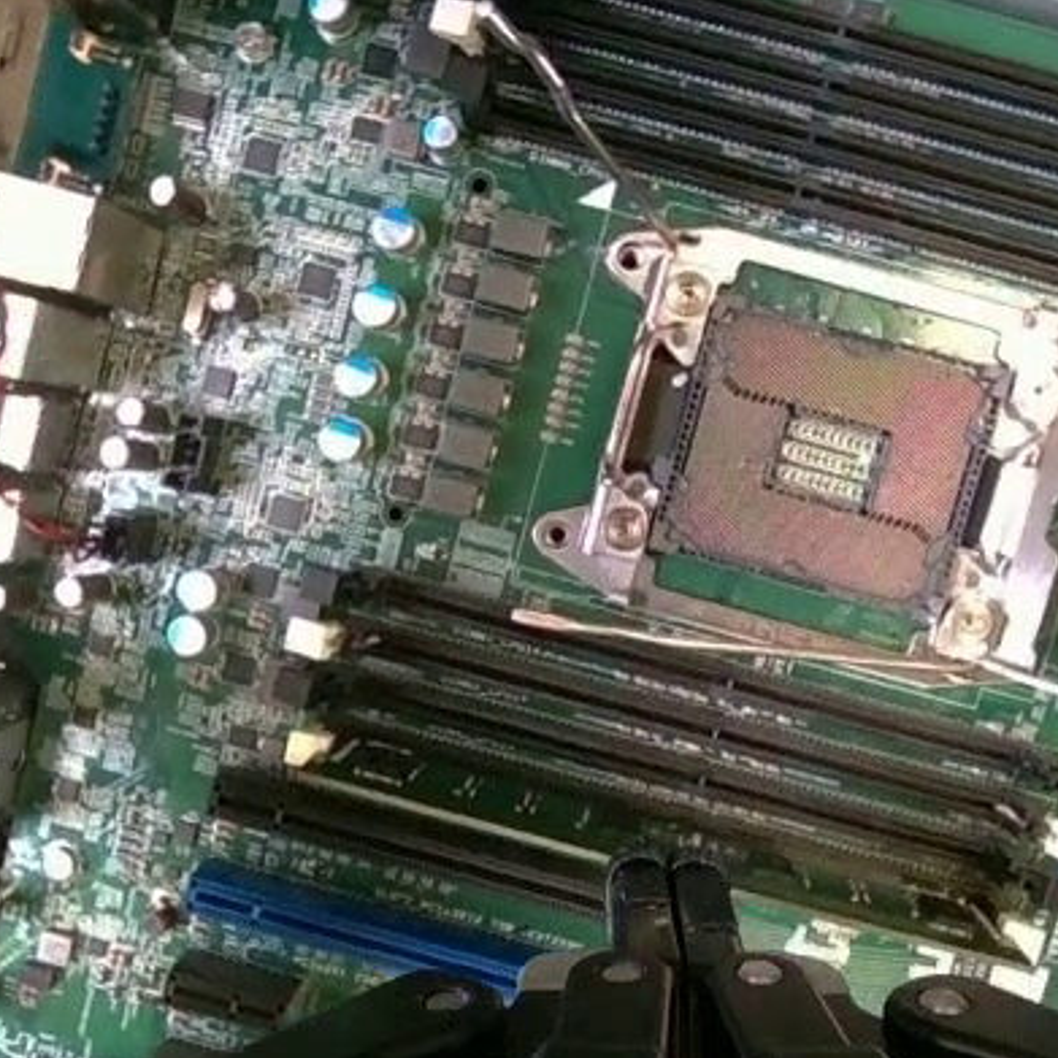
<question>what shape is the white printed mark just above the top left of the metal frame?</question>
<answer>a triangle</answer>
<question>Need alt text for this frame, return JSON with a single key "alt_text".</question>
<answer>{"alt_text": "Wrist-camera view of a green circuit board with an open CPU socket, black memory slots and a blue expansion slot, with black gripper fingers at the bottom edge."}</answer>
<question>The empty CPU socket at <821, 464> less wide than 4 cm? Reply YES or NO.</question>
<answer>NO</answer>
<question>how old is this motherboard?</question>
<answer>Can't tell the board's age from the photo.</answer>
